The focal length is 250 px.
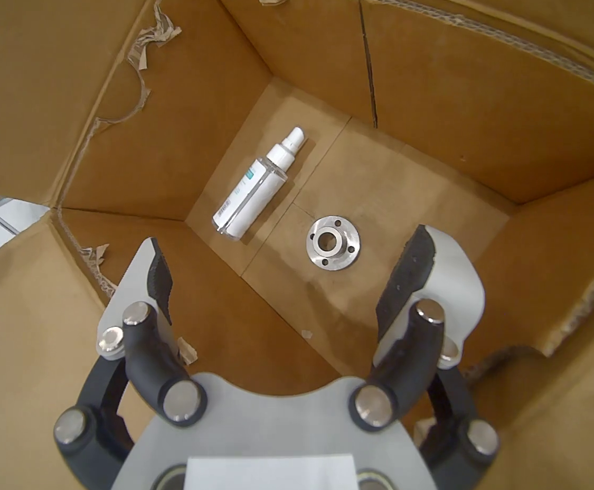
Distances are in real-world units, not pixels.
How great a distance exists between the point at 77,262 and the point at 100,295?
0.03 m

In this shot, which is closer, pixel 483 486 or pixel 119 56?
pixel 483 486

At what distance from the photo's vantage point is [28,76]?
0.14m

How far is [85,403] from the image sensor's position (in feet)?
0.22

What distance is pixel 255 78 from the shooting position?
0.27m

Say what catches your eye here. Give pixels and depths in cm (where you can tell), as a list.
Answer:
- metal flange ring [333,242]
- white spray bottle [261,190]: 25.6 cm

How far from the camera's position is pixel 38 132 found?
0.533 ft

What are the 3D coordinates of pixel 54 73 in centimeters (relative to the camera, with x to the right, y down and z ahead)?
(-16.9, -11.8, 14.9)

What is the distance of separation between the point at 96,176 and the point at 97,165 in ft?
0.04

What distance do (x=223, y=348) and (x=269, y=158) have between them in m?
0.18

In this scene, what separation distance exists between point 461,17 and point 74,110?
248mm

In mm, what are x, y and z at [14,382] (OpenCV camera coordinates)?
(-175, 87, 139)

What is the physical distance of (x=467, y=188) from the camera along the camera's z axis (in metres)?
0.22

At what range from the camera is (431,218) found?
0.23m

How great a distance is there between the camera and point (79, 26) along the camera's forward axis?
0.468ft

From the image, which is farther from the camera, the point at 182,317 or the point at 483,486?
the point at 182,317

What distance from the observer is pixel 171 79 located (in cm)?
20.6

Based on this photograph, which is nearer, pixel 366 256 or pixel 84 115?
pixel 84 115
